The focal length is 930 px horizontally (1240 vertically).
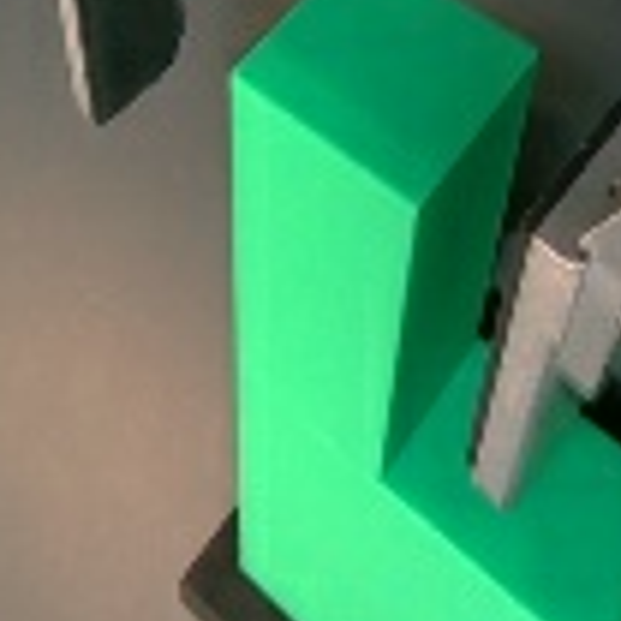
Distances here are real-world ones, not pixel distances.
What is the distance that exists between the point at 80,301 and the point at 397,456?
13.3 cm

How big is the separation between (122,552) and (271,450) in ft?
0.338

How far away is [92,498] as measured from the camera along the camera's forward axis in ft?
0.841

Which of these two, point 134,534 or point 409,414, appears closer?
point 409,414

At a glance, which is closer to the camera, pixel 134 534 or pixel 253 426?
pixel 253 426

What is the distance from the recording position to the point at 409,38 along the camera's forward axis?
5.17 inches

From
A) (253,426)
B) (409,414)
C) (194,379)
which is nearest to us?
(409,414)

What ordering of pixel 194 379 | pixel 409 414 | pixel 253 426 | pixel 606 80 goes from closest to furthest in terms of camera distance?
1. pixel 409 414
2. pixel 253 426
3. pixel 606 80
4. pixel 194 379

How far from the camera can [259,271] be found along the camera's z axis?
0.143 m

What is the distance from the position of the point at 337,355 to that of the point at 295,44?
0.034m

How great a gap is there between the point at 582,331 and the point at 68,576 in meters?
0.184

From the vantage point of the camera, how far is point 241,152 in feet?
0.434

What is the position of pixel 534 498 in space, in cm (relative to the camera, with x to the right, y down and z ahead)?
(3.5, 2.3, 14.8)

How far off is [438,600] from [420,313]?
0.041 meters

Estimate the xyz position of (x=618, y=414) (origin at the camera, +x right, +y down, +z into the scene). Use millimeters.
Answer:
(57, 15, 176)

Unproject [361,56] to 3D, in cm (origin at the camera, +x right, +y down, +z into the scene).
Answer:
(0.7, -2.5, 12.9)

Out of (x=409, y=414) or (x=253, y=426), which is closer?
(x=409, y=414)

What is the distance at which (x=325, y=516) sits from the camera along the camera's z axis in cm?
16.4

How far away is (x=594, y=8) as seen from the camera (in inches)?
7.74

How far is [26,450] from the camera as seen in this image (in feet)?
0.876

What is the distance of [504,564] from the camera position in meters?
0.142

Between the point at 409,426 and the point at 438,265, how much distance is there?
0.086 ft

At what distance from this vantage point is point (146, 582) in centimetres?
24.9
